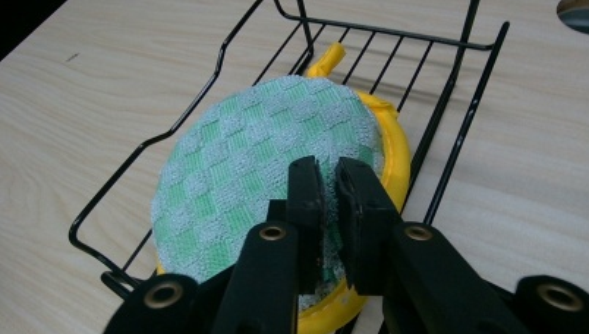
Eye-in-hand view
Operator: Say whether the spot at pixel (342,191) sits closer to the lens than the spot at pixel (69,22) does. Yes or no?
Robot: yes
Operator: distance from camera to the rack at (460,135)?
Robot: 0.134 m
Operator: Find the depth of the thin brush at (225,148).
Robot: not found
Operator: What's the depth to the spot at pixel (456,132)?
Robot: 0.187 m
